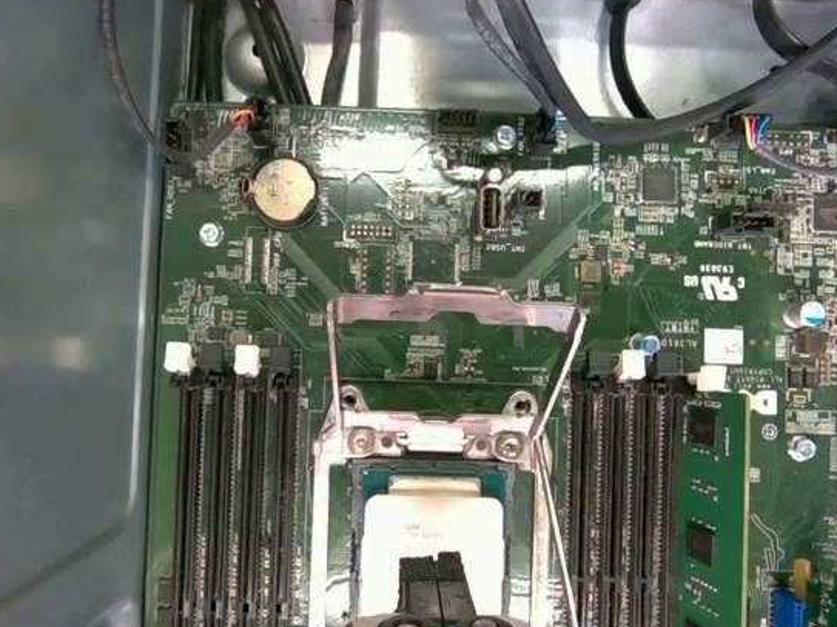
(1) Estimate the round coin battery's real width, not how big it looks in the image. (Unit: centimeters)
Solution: 2.4cm.
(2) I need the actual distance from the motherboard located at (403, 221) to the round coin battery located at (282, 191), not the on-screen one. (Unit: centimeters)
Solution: 3.9cm.
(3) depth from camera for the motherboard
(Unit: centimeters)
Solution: 19.9cm.
